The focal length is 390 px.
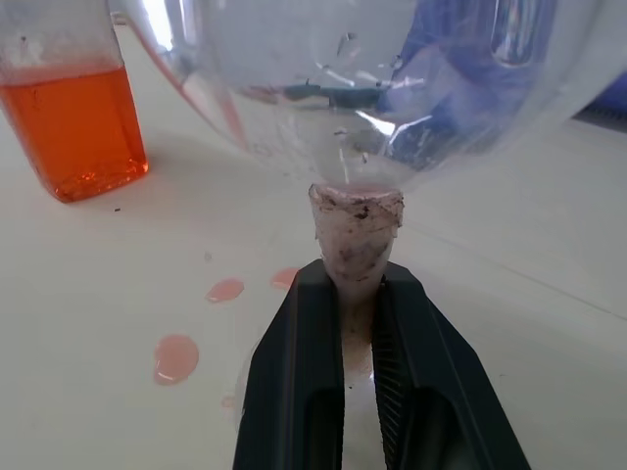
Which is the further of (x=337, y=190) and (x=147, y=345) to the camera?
(x=147, y=345)

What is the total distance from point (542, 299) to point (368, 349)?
0.128m

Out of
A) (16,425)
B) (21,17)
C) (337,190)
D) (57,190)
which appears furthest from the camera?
(57,190)

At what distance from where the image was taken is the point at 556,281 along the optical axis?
0.610 feet

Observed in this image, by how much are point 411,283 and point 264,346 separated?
0.032 metres

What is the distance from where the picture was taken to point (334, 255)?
2.88 inches

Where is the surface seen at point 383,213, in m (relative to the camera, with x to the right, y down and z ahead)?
(0.013, -0.004, 0.067)

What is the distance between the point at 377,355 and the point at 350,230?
1.06 inches

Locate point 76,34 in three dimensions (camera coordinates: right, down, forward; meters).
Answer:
(-0.119, -0.103, 0.195)

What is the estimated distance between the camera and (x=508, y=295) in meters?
0.178

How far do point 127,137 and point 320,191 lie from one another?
206 mm

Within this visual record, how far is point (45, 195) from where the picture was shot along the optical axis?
0.240m

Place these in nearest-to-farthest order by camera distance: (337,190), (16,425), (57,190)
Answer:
(337,190)
(16,425)
(57,190)

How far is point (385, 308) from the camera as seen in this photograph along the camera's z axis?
7.3cm

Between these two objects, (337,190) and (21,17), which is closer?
(337,190)

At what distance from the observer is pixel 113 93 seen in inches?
8.49

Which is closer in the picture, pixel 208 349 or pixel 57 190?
pixel 208 349

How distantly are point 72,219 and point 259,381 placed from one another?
8.17 inches

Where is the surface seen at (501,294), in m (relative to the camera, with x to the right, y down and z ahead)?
(0.089, 0.027, 0.178)

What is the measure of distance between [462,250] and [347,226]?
152 mm

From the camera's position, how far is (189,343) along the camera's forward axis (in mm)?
155

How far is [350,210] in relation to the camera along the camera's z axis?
0.219 feet

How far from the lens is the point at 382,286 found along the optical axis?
0.260 feet
